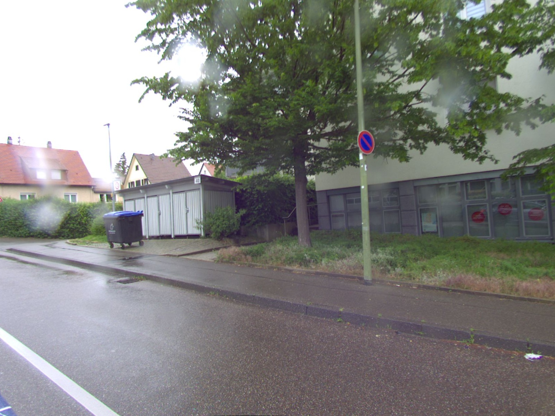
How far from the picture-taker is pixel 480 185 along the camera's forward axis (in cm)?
1090

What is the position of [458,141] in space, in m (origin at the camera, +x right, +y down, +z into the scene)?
(4.59, -1.63, 9.21)

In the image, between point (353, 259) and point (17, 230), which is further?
point (17, 230)

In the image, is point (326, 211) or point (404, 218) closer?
point (404, 218)

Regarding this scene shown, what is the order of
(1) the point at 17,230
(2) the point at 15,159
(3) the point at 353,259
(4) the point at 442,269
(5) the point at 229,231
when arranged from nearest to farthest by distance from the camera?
(4) the point at 442,269, (3) the point at 353,259, (5) the point at 229,231, (1) the point at 17,230, (2) the point at 15,159

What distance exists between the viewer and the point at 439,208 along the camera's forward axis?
1144 cm

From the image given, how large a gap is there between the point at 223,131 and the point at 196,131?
175cm

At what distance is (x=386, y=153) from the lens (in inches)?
308

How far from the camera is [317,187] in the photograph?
13.6m

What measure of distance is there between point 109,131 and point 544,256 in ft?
63.6

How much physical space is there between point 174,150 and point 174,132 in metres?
1.18

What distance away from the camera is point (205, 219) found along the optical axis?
40.6ft

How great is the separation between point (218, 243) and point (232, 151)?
11.9ft

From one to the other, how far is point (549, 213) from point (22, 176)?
1794 inches

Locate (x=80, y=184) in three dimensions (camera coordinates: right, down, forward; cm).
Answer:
(-2491, -289, 4184)

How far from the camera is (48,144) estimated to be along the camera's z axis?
42936 mm

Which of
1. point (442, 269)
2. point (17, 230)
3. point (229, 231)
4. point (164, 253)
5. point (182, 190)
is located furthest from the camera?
point (17, 230)

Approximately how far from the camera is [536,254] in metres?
7.45

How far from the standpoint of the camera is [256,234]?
13.7m

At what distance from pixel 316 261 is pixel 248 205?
671cm

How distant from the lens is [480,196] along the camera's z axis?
35.8ft

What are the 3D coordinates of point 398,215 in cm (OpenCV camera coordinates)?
(417, 25, 1242)

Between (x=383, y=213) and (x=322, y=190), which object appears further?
(x=322, y=190)
